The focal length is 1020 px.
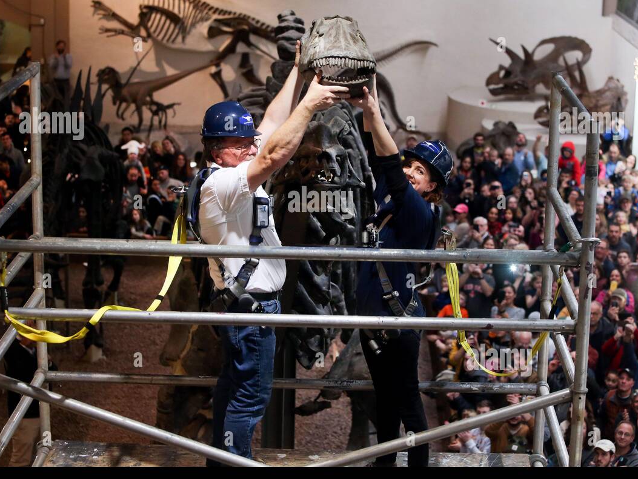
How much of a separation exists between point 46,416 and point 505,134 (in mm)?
10782

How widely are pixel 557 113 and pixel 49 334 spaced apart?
250cm

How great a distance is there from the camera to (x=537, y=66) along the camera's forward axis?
1591cm

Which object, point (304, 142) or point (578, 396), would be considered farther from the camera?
point (304, 142)

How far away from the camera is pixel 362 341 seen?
15.3 feet

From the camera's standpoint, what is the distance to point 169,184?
12.8 m

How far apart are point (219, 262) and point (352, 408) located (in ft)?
12.3

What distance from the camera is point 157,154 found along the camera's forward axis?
13.7 metres

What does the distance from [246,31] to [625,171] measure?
6.41 m

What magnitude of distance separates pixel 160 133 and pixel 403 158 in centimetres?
1141

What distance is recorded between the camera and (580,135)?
47.8 ft

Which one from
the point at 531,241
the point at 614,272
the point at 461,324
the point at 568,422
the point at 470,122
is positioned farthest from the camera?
the point at 470,122

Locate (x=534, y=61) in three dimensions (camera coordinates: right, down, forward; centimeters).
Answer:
(337, -278, 1593)

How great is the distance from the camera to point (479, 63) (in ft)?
52.9

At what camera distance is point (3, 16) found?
15.2 metres

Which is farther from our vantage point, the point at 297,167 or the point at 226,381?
the point at 297,167

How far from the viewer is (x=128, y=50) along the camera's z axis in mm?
15934

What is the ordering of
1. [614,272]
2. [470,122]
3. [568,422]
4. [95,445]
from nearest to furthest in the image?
[95,445], [568,422], [614,272], [470,122]

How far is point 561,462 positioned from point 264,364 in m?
1.45

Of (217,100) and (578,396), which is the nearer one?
(578,396)

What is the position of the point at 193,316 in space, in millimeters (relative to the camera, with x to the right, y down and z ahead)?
(-493, 301, 4019)

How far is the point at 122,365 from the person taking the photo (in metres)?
10.2
